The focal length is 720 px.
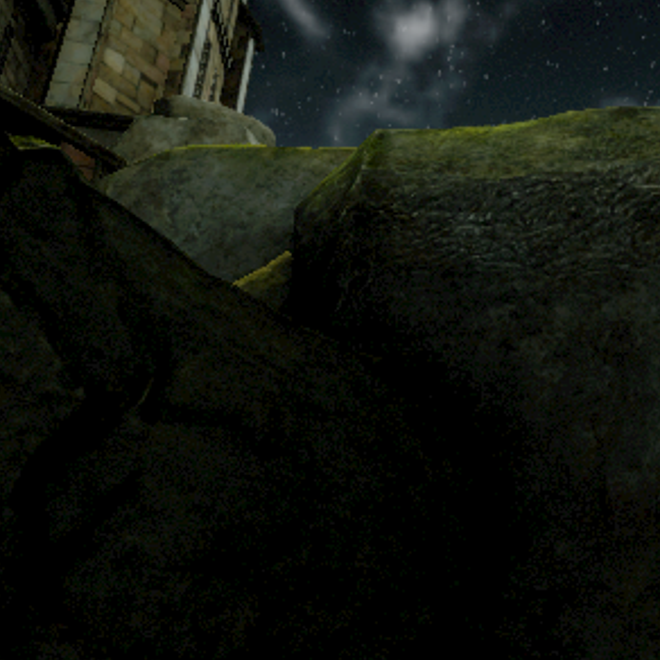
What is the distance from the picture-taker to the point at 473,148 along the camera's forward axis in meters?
4.18

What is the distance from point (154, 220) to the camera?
6184mm

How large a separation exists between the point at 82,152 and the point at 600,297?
33.2 feet

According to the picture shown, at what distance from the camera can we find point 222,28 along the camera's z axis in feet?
76.6

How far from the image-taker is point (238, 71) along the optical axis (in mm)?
24366

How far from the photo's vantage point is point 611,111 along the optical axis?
13.7 feet

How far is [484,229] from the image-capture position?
3.76m

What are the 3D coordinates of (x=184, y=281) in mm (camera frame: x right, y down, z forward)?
(-432, -129, 2408)

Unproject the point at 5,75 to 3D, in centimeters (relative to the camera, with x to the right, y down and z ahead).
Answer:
(-615, -474, 1657)

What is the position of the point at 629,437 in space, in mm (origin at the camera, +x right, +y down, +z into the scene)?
(1405, 496, 3191)

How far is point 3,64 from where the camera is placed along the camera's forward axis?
1648 centimetres

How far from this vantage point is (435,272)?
3744mm

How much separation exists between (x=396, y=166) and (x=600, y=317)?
1.41 meters

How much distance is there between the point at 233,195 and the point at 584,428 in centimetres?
378

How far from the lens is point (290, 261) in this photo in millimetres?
5032
